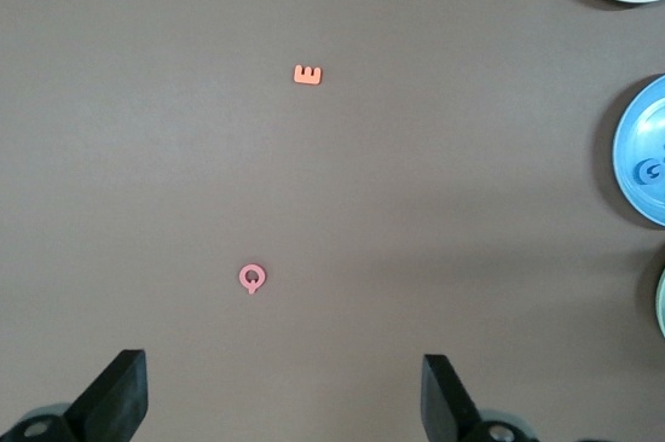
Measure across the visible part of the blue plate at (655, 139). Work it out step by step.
Real size ≈ 17.1 cm
Edge pixels: (655, 81), (655, 221)
Size in the image = 221 - 81 = 140 px
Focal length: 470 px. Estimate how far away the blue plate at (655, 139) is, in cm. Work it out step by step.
Distance = focal length × real size / size in the image = 470 × 17.1 / 140 = 57.4 cm
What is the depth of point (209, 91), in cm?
59.0
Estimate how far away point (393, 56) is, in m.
0.582
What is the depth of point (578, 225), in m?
0.599
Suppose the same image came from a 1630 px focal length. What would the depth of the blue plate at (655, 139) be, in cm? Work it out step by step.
Distance = focal length × real size / size in the image = 1630 × 17.1 / 140 = 199.1 cm
